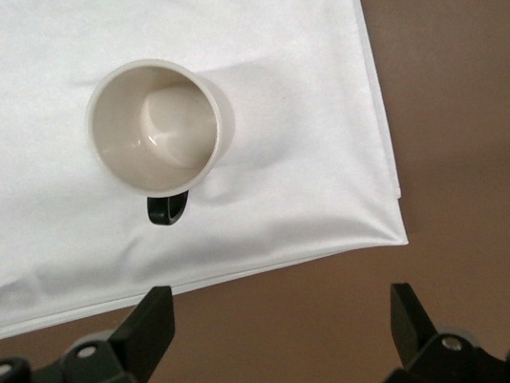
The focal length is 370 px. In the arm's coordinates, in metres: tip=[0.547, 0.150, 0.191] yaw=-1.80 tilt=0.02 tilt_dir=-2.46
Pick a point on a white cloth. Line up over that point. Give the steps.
White cloth: pixel (251, 6)
Spot straight below the gripper: (291, 195)
Error right in the image ≈ -0.031 m
Error up in the image ≈ 0.169 m
Image right, in the arm's axes = (cos(yaw), sin(yaw)) = (cos(-1.80), sin(-1.80)) = (-0.227, -0.974)
Image up, in the arm's axes = (-sin(yaw), cos(yaw)) = (0.974, -0.227)
Move = error right × image right + error up × image up = -0.031 × (-0.227, -0.974) + 0.169 × (0.974, -0.227) = (0.172, -0.008) m
Target = tip + move = (0.547, 0.150) + (0.172, -0.008) = (0.719, 0.142) m
Distance to move = √(0.172² + (-0.008)²) = 0.172 m
Lined up before moving (within 0.02 m)? 0.172 ≥ 0.02, so no
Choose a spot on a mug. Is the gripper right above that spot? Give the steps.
Mug: pixel (154, 115)
Spot straight below the gripper: (291, 195)
Error right in the image ≈ -0.123 m
Error up in the image ≈ 0.076 m
Image right, in the arm's axes = (cos(yaw), sin(yaw)) = (cos(-1.80), sin(-1.80)) = (-0.227, -0.974)
Image up, in the arm's axes = (-sin(yaw), cos(yaw)) = (0.974, -0.227)
Move = error right × image right + error up × image up = -0.123 × (-0.227, -0.974) + 0.076 × (0.974, -0.227) = (0.102, 0.103) m
Target = tip + move = (0.547, 0.150) + (0.102, 0.103) = (0.649, 0.253) m
Distance to move = √(0.102² + 0.103²) = 0.145 m
Lined up (within 0.02 m)? 0.145 ≥ 0.02, so no
